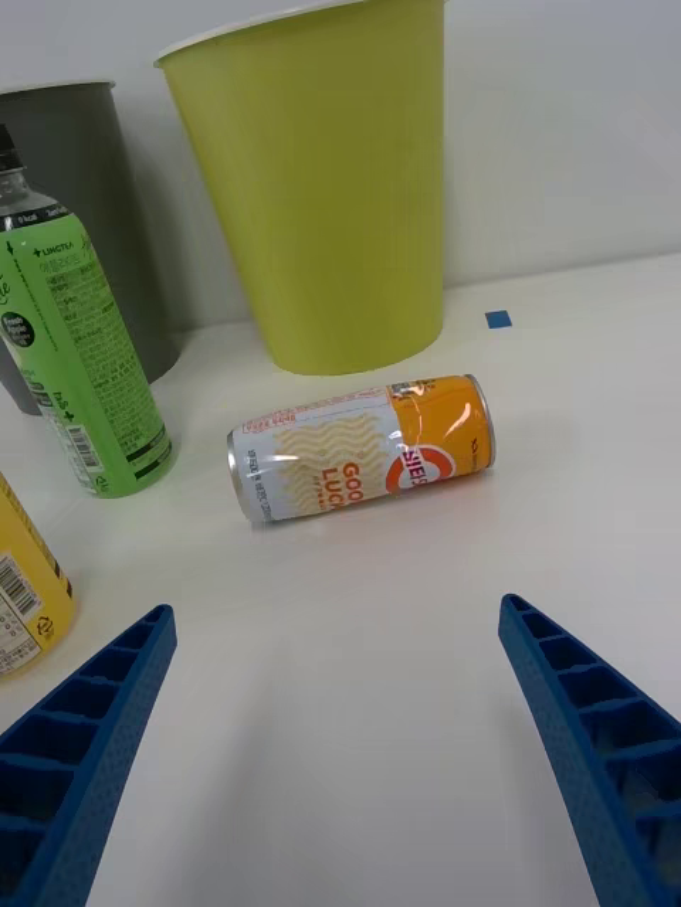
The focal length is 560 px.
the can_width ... 5.6 cm
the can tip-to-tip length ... 13.1 cm
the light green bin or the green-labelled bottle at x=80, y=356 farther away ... the light green bin
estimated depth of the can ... 27.5 cm
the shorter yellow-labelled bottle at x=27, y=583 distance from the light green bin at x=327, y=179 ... 28.9 cm
